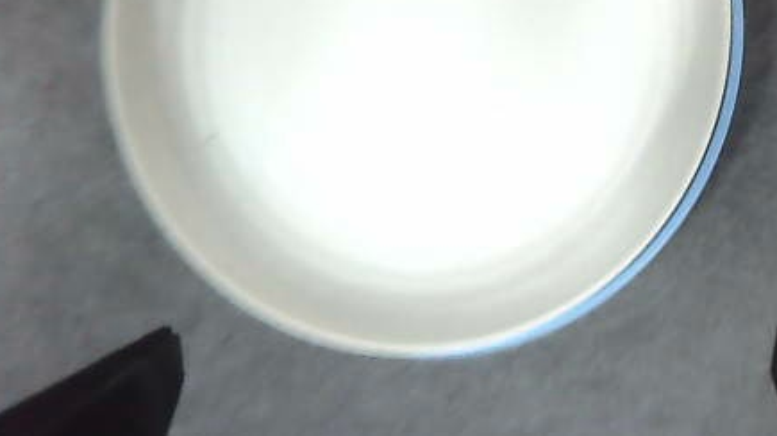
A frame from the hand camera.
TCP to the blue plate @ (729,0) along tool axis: 135 millimetres
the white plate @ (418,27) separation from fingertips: 177 millimetres
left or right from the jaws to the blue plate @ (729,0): right
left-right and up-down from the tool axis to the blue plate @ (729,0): right 74 millimetres, up 29 millimetres
